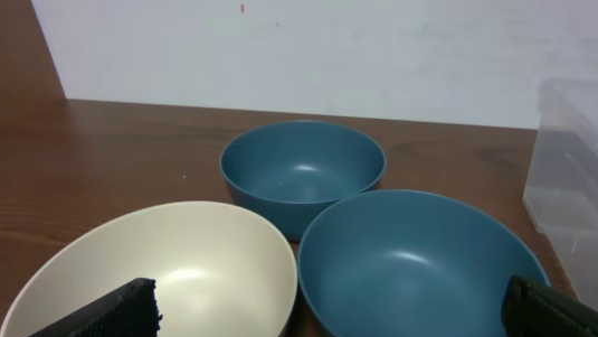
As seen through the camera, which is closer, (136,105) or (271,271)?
(271,271)

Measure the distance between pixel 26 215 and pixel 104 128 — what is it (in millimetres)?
216

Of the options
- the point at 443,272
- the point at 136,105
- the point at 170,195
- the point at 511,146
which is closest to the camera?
the point at 443,272

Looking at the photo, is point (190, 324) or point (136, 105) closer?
point (190, 324)

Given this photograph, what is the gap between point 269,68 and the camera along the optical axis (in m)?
0.597

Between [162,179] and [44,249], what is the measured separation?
13.8cm

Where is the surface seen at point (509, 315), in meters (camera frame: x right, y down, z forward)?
(0.055, 0.038, 0.091)

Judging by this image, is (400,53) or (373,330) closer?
(373,330)

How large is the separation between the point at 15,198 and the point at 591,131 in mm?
565

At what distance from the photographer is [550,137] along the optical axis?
33.1 centimetres

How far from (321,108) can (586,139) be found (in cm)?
41.1

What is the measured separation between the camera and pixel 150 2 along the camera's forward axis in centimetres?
57.4

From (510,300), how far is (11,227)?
1.477 feet

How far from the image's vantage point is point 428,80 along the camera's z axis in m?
0.565

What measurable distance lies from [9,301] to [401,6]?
554 millimetres

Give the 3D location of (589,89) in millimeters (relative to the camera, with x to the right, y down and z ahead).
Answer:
(298, -81, 348)

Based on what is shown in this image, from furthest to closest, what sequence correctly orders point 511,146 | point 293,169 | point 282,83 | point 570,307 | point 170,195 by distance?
point 282,83 → point 511,146 → point 293,169 → point 170,195 → point 570,307

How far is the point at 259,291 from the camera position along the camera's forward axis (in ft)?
0.943

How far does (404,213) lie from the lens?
0.314 metres

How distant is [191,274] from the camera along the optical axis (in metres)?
0.308

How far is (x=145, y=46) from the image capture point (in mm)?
612

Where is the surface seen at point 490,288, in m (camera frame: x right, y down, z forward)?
(0.149, 0.093, 0.271)

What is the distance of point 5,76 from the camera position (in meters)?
0.578
